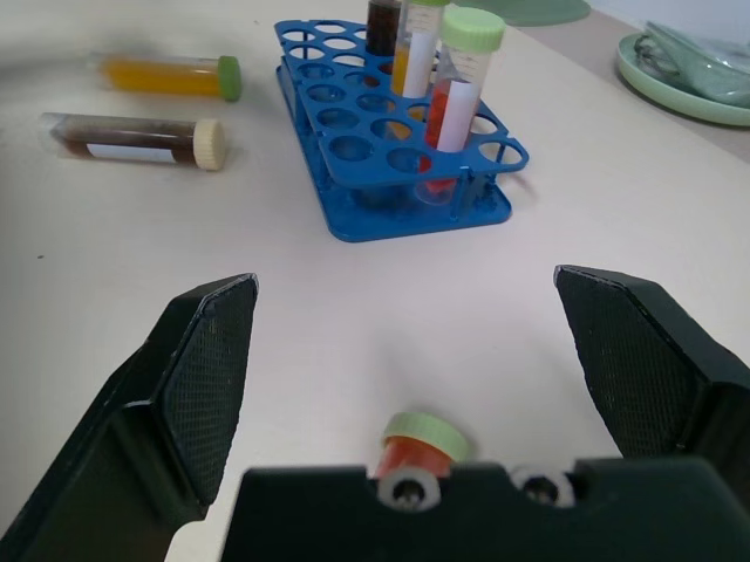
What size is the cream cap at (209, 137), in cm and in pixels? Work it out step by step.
Physical span ≈ 3.1 cm
Edges: (209, 120), (209, 169)
Span in pixels = 169 - 120 = 49 px
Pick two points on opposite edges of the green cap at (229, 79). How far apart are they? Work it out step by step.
Physical span ≈ 3.3 cm
Edges: (229, 56), (229, 100)
Span in pixels = 100 - 56 = 44 px
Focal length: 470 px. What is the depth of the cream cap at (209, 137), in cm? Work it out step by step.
Depth = focal length · physical span / span in pixels = 470 · 3.1 / 49 = 29.7 cm
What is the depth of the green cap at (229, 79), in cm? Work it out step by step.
Depth = focal length · physical span / span in pixels = 470 · 3.3 / 44 = 35.2 cm
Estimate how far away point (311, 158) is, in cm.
32.7
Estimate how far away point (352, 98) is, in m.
0.309
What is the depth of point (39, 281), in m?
0.241
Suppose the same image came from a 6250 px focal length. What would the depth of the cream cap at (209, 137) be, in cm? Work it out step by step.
Depth = focal length · physical span / span in pixels = 6250 · 3.1 / 49 = 395.4 cm
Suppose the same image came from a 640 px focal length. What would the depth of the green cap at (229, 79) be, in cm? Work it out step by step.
Depth = focal length · physical span / span in pixels = 640 · 3.3 / 44 = 48.0 cm
